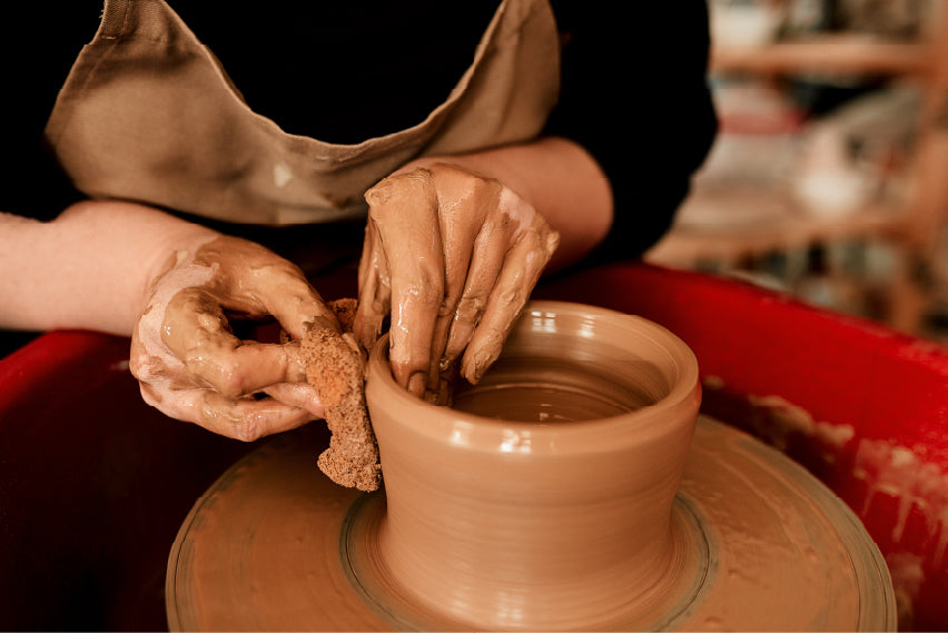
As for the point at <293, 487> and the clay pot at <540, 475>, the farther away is the point at <293, 487>.
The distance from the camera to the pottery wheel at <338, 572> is 52.1 centimetres.
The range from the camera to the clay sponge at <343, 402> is 49.7 centimetres.
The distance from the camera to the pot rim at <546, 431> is 45.9 centimetres.
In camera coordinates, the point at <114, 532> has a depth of 62.2 centimetres.
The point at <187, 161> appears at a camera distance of 64.3 centimetres.
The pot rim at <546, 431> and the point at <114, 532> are 28.0 centimetres apart.
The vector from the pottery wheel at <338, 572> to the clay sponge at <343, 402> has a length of 8.0 centimetres.
